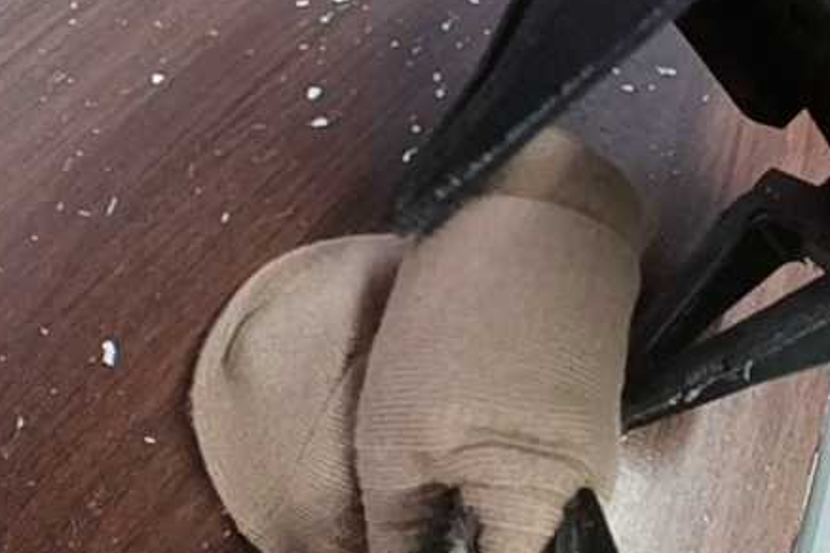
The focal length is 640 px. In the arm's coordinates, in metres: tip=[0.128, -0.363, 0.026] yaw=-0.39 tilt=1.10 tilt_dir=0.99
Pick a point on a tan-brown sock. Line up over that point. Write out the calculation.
Tan-brown sock: pixel (496, 365)
Where the gripper would land: (516, 517)
Gap right in the image ≈ -0.010 m
Gap up in the image ≈ 0.019 m
Image right, in the arm's axes = (cos(yaw), sin(yaw)) = (cos(-0.39), sin(-0.39)) = (0.925, -0.380)
Image up, in the arm's axes = (-sin(yaw), cos(yaw)) = (0.380, 0.925)
Move = gap right × image right + gap up × image up = -0.010 × (0.925, -0.380) + 0.019 × (0.380, 0.925) = (-0.002, 0.021) m
Goal = tip + move = (0.128, -0.363) + (-0.002, 0.021) = (0.126, -0.342) m
Distance to move = √((-0.002)² + 0.021²) = 0.021 m
Lined up before moving (within 0.02 m)? 0.021 ≥ 0.02, so no
